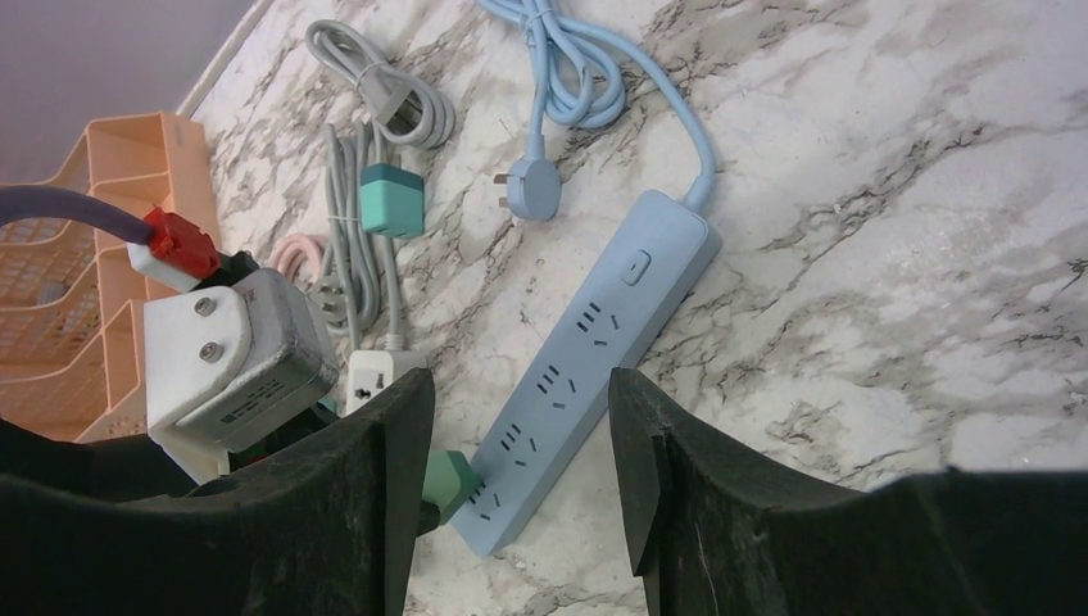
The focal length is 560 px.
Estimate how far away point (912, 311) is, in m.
0.24
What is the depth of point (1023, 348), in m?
0.22
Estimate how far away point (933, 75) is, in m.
0.24
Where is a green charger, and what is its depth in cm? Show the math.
Position in the image: (390, 186)
Endpoints: (391, 164), (391, 236)
Span in pixels = 236 - 164 = 72 px
Physical span ~ 5.0 cm
Distance = focal length * physical span / span in pixels = 560 * 5.0 / 72 = 38.9 cm
